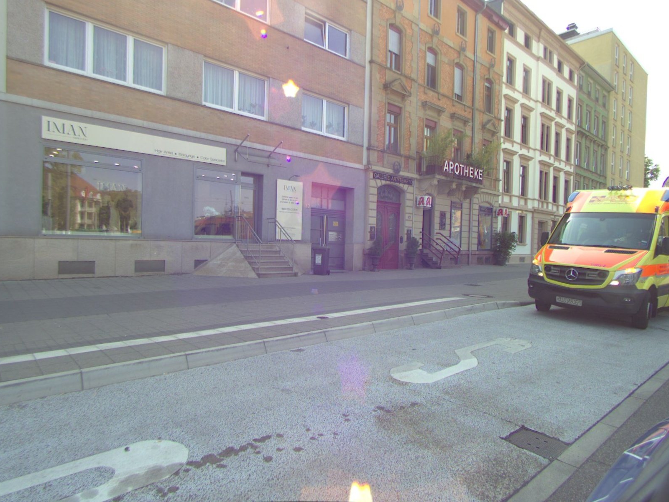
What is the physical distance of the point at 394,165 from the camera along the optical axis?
19893 mm

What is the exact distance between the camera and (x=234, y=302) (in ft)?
27.2

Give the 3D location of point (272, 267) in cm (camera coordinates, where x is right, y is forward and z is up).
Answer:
(-205, 1362, -54)

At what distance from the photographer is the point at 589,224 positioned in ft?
33.1

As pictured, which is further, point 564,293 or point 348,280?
point 348,280

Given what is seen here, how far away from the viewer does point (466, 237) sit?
82.4 feet

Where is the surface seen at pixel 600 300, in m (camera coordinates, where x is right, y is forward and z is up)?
(4.74, 7.81, -0.85)

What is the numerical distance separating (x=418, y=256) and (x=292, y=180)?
29.1 ft

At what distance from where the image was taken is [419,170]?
70.8 ft

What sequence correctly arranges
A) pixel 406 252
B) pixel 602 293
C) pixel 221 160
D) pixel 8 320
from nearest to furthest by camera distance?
pixel 8 320
pixel 602 293
pixel 221 160
pixel 406 252

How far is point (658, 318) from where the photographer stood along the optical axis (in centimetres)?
891

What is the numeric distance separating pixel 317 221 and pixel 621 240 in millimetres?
11252

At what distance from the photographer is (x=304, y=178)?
16.5 meters

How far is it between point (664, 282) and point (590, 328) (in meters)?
2.20

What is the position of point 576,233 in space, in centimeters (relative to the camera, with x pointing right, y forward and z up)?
(560, 1010, 39)

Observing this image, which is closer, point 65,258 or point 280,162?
point 65,258

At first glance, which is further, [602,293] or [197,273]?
[197,273]

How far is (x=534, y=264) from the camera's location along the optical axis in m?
8.83

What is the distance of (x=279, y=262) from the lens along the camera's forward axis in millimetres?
14134

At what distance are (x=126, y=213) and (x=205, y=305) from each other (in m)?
10.1

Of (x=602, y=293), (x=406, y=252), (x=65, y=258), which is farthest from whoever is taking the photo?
(x=406, y=252)

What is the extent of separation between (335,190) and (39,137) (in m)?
11.2

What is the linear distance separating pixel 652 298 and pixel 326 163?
11893mm
